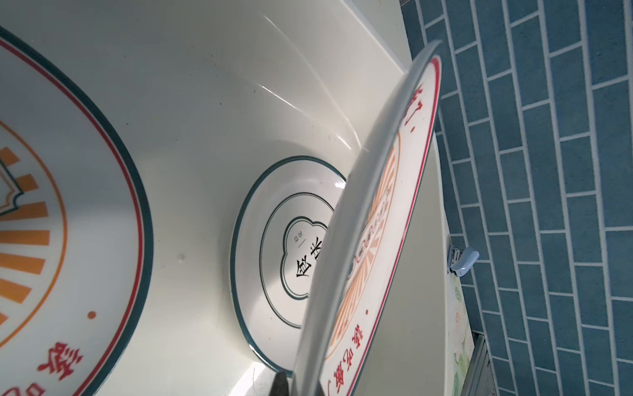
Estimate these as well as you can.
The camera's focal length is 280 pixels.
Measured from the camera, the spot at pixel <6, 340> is 0.101 metres away.
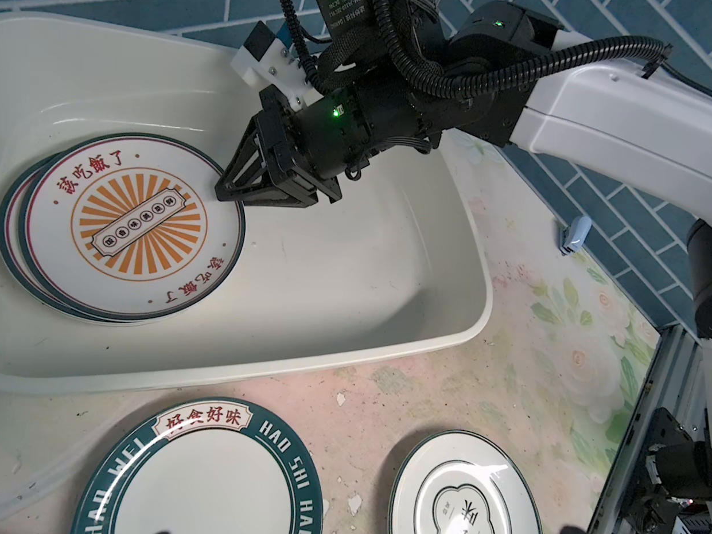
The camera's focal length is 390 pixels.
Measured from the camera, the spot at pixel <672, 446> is 0.481 metres away.
